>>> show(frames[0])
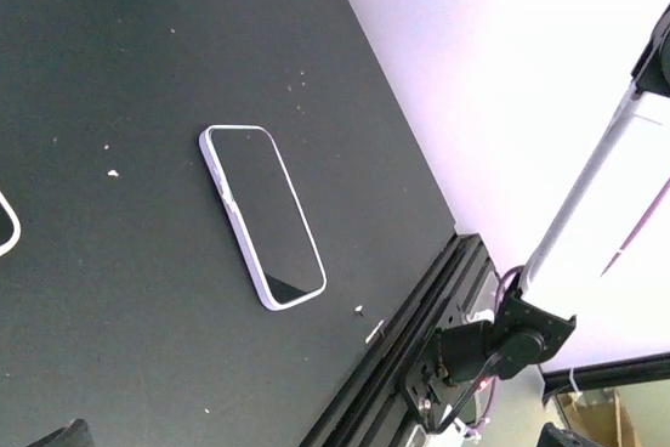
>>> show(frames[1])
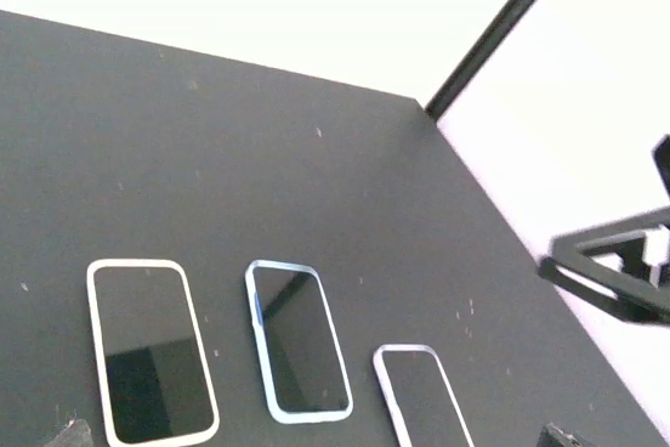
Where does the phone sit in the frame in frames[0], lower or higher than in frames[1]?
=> Higher
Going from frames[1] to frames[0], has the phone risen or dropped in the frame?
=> Risen
